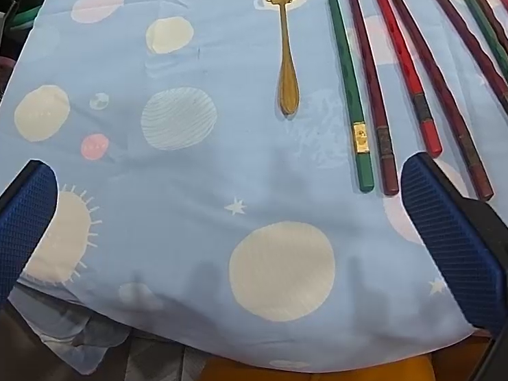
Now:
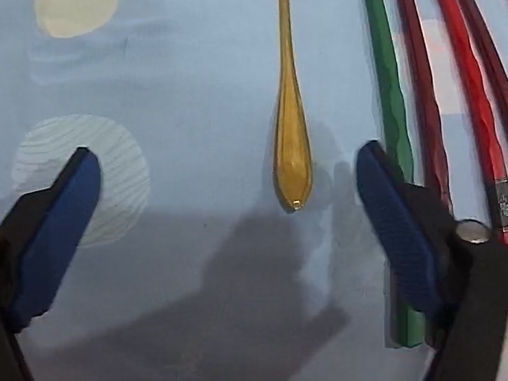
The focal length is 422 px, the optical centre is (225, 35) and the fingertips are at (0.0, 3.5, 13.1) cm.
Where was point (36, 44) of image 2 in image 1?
[149, 59]
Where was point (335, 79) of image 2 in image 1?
[314, 55]
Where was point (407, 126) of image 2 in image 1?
[355, 73]
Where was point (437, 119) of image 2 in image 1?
[373, 68]
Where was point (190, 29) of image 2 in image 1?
[233, 41]
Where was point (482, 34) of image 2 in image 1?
[408, 19]
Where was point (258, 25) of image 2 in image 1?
[269, 34]
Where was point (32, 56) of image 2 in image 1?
[147, 65]
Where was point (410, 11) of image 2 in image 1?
[358, 14]
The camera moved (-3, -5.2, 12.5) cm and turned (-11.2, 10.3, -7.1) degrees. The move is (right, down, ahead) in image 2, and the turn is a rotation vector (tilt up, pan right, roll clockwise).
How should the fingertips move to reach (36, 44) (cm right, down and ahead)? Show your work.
Match in image 1: (149, 59)
Lens distortion: large, but it mostly cancels out here
Without the rotation = (149, 59) rotated by (11.2, -10.3, 7.1) degrees = (69, -40)
Shift in y = -40 − 44 = -84 px
Pixels from centre = -40 − 35 = -75 px
Depth = (focal length × move down − pixels from centre × move ahead) / shift = (422 × (-5.2) − (-75) × 12.5) / (-84) = (-2194.4 − (-937.5)) / (-84) = -1256.9 / (-84) = 15.0 cm
Right of the camera ≈ -7.2 cm
Down from the camera ≈ 0.3 cm
From the fingertips = (right, down, depth) − fingertips = (-7.2, 0.3, 15.0) − (0.0, 3.5, 13.1) = (-7.2, -3.2, 1.9) cm
Between the fingers? no
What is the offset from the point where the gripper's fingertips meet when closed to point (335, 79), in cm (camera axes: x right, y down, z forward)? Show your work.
Match in image 1: (314, 55)
Lens distortion: small
Without the rotation = (314, 55) rotated by (11.2, -10.3, 7.1) degrees = (239, -21)
Shift in y = -21 − 79 = -100 px
Pixels from centre = -21 − 35 = -56 px
Depth = (focal length × move down − pixels from centre × move ahead) / shift = (422 × (-5.2) − (-56) × 12.5) / (-100) = (-2194.4 − (-700)) / (-100) = -1494.4 / (-100) = 14.9 cm
Right of the camera = (x − centre x) × depth / focal length = (335 − 225) × 14.9 / 422 = 3.9 cm
Down from the camera = (y − centre y) × depth / focal length = (79 − 35) × 14.9 / 422 = 1.6 cm
From the fingertips = (right, down, depth) − fingertips = (3.9, 1.6, 14.9) − (0.0, 3.5, 13.1) = (3.9, -1.9, 1.8) cm
Between the fingers? no
